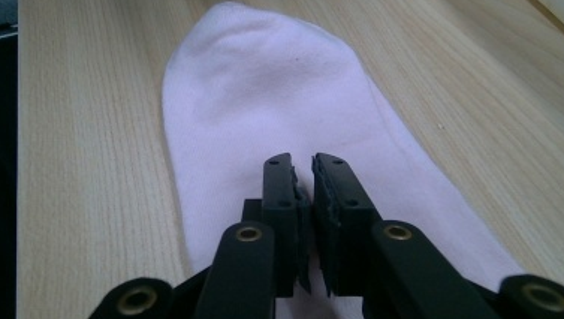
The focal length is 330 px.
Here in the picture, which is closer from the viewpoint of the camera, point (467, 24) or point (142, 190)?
point (142, 190)

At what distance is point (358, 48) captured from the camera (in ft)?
0.50

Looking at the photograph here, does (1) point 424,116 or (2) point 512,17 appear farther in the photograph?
(2) point 512,17

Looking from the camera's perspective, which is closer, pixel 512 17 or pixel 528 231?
pixel 528 231

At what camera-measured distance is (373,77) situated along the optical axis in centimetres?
14.4

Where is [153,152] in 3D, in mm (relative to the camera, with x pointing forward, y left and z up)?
(125, 50, 3)

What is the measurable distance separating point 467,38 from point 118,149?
0.540ft

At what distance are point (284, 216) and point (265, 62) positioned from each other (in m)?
0.07

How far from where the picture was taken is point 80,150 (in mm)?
125

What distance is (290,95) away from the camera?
12.1cm

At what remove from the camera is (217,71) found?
4.94 inches

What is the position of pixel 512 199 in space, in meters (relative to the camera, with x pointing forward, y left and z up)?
(0.117, -0.082, -0.014)

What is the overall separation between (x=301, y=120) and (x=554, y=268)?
9.4 centimetres

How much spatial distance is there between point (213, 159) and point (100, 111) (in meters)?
0.06

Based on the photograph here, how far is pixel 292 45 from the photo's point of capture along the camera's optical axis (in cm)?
12.6

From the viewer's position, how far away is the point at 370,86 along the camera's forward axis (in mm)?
138

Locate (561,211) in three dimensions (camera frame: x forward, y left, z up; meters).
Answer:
(0.115, -0.097, -0.018)

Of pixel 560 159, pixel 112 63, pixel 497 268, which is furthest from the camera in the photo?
pixel 112 63

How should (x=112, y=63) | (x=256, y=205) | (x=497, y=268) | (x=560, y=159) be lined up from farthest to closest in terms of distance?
1. (x=112, y=63)
2. (x=560, y=159)
3. (x=497, y=268)
4. (x=256, y=205)

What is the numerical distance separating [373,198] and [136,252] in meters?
0.08

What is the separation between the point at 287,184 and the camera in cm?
7.8

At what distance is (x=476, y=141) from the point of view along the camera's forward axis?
0.13 m
